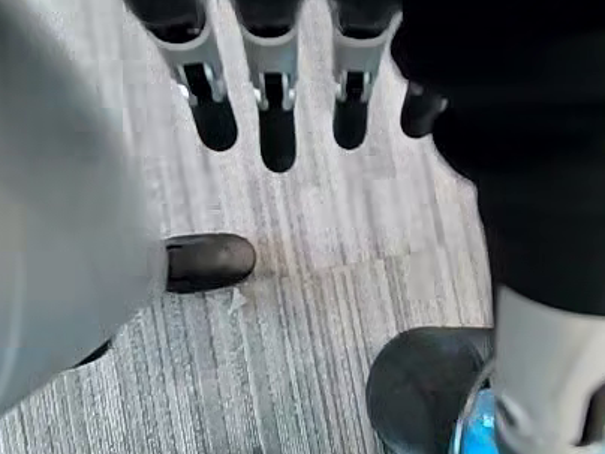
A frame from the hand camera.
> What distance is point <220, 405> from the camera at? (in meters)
0.525
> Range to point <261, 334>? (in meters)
0.545
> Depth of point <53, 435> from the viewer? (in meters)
0.488
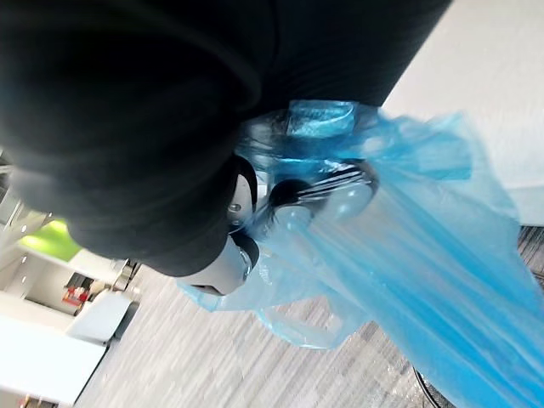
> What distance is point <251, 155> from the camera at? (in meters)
0.099
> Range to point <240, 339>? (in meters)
1.156
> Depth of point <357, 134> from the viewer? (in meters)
0.088
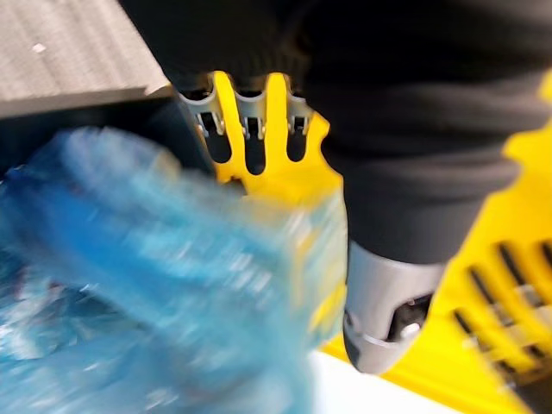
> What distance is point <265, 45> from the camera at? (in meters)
0.063
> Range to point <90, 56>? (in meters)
0.605
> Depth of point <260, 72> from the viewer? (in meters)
0.076
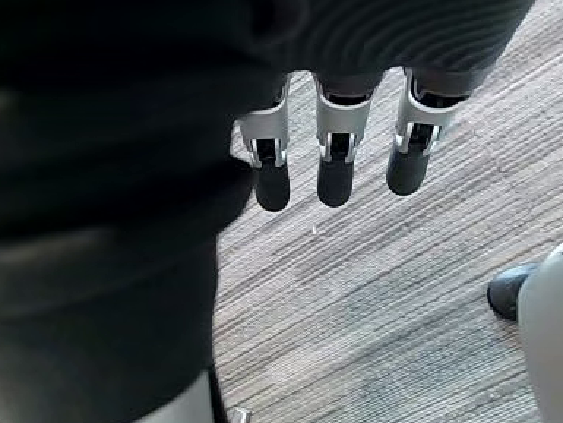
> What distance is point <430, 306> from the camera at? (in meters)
0.548
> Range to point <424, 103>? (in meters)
0.123
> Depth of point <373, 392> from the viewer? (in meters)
0.561
